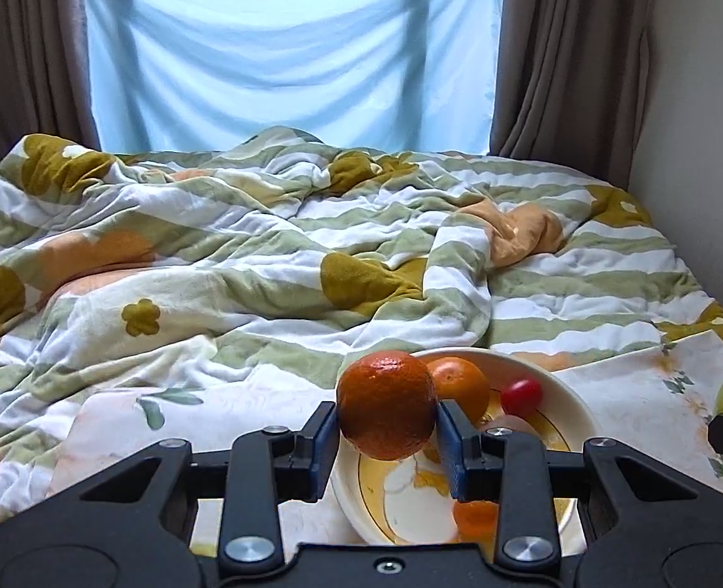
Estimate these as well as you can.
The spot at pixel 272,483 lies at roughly 0.084 m from the camera.
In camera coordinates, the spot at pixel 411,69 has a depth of 1.360 m.
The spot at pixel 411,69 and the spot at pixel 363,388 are 1.433 m apart.
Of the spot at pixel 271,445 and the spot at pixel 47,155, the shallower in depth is the spot at pixel 271,445.
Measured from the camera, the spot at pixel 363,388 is 0.137 m away.
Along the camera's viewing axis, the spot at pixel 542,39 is 1.126 m out.
